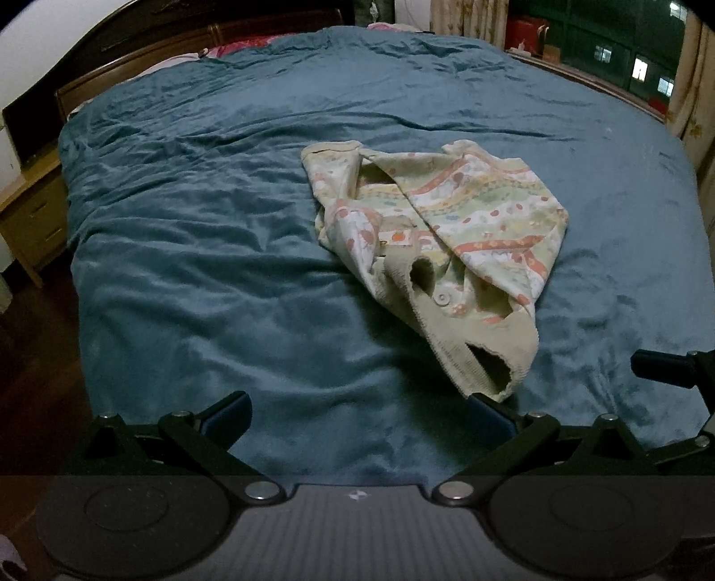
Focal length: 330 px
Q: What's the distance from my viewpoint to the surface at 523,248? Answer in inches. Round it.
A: Approximately 11 in
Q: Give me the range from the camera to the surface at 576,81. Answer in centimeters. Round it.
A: Approximately 136 cm
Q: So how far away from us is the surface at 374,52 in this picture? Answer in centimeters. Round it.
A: Approximately 112 cm
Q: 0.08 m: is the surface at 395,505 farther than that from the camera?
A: Nope
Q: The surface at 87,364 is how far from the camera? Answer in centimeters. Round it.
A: Approximately 25 cm
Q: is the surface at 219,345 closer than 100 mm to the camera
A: Nope
